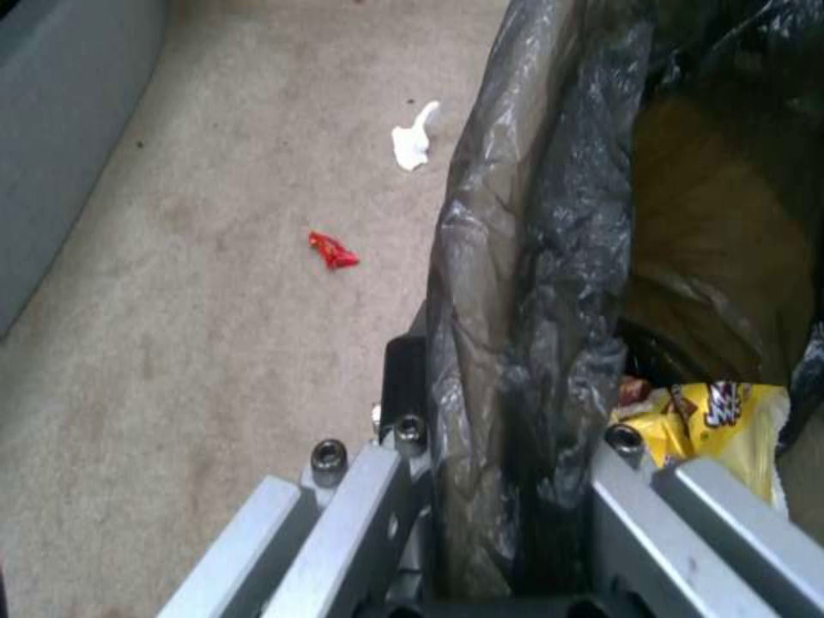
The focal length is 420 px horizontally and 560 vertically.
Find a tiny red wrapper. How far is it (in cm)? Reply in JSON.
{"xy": [332, 251], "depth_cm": 65.7}
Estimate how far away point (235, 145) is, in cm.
77.6
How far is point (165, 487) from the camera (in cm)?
49.0
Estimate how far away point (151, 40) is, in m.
0.819
